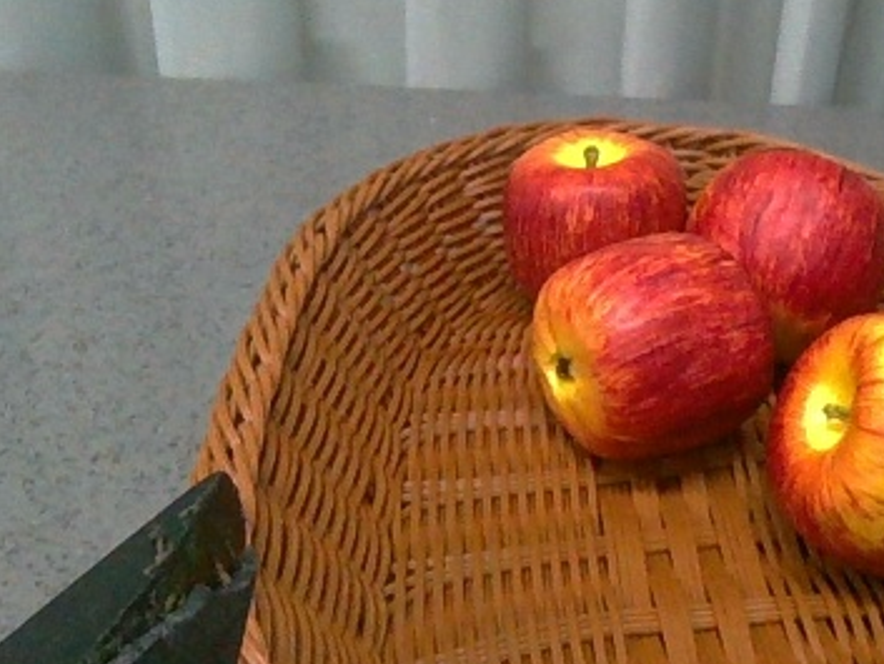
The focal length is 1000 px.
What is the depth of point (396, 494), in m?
0.30
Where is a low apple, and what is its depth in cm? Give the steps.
Position in the image: (587, 189)
Endpoints: (504, 231), (674, 156)
Apparent size = √((674 − 504)² + (231 − 156)²) = 186 px
Actual size ≈ 6.6 cm
Depth = focal length × actual size / apparent size = 1000 × 6.6 / 186 = 35.5 cm
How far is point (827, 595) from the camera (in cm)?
26.5
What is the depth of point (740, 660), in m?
0.25
